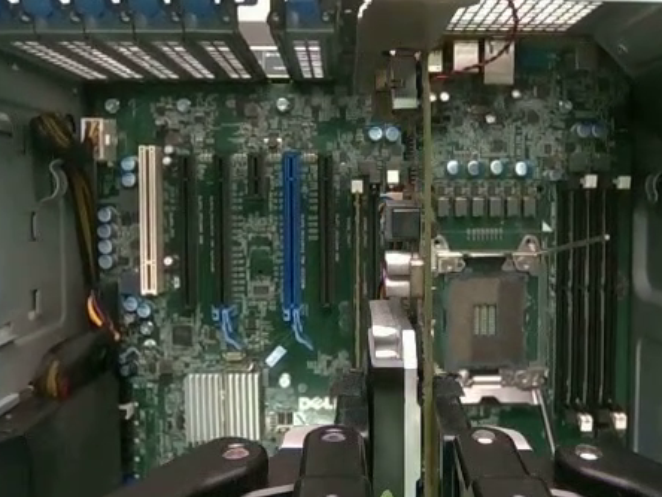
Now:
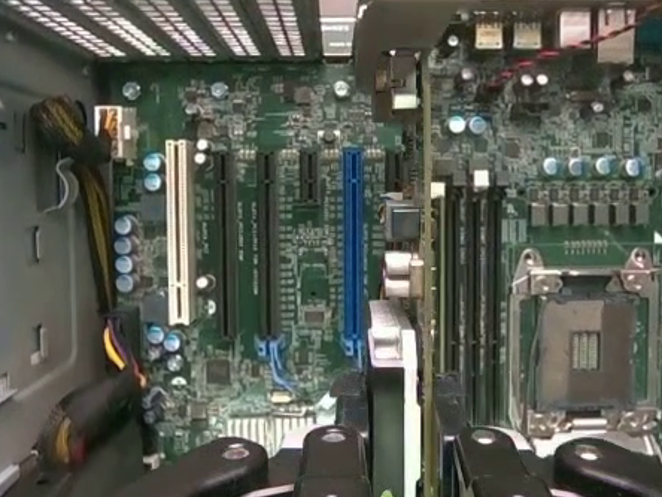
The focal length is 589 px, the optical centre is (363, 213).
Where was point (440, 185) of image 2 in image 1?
[359, 183]
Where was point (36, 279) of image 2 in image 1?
[33, 254]
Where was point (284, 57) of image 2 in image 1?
[234, 79]
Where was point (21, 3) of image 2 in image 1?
[24, 44]
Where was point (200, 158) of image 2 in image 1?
[167, 161]
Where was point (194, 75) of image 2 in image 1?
[163, 93]
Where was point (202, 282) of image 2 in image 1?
[168, 261]
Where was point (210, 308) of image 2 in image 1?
[176, 283]
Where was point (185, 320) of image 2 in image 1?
[154, 291]
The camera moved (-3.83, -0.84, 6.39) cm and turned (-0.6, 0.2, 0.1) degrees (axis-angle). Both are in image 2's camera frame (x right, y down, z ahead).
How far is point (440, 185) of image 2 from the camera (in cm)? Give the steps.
In image 1: (359, 183)
Lens distortion: small
Corrected for the turn = (359, 183) rotated by (0.6, -0.2, -0.1) degrees = (357, 177)
Disparity in x = 357 − 440 = -83 px
Pixels from centre = 357 − 363 = -6 px
Depth = (focal length × move right − pixels from centre × move ahead) / disparity = (589 × (-3.83) − (-6) × 6.39) / (-83) = (-2255.87 − (-38.34)) / (-83) = -2217.53 / (-83) = 26.7 cm
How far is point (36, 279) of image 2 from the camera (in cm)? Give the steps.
In image 1: (33, 254)
Lens distortion: small
Corrected for the turn = (33, 254) rotated by (0.6, -0.2, -0.1) degrees = (31, 248)
Disparity in y = 248 − 279 = -31 px
Pixels from centre = 248 − 213 = 35 px
Depth = (focal length × move down − pixels from centre × move ahead) / disparity = (589 × (-0.84) − 35 × 6.39) / (-31) = (-494.76 − 223.65) / (-31) = -718.41 / (-31) = 23.2 cm
